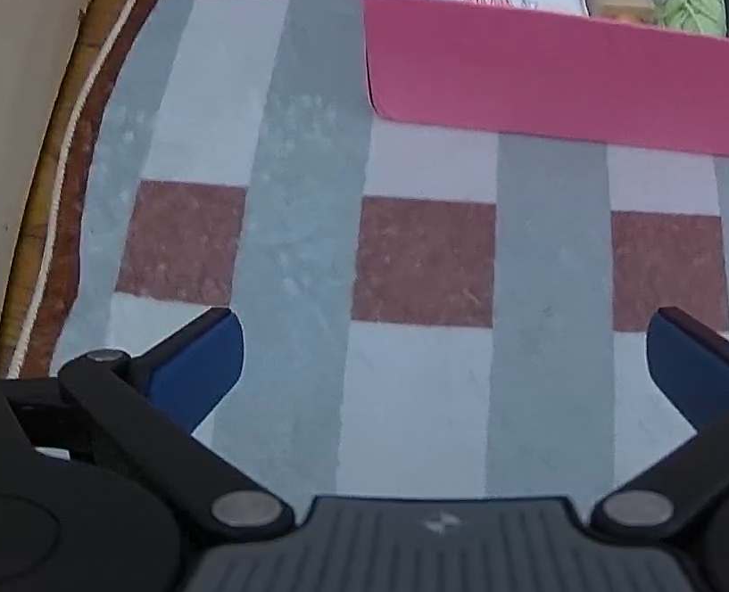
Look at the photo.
camera to pixel (28,116) distance pls
(a) 0.36 meters
(b) 0.71 meters
a
Depth reading at pixel (75,433)?
(a) 0.06 meters
(b) 0.09 meters
(c) 0.04 meters
(d) 0.15 meters
b
How far is pixel (658,350) located from pixel (434,478)?
(a) 0.21 meters
(b) 0.91 meters
(c) 0.10 meters
(d) 0.44 meters
a
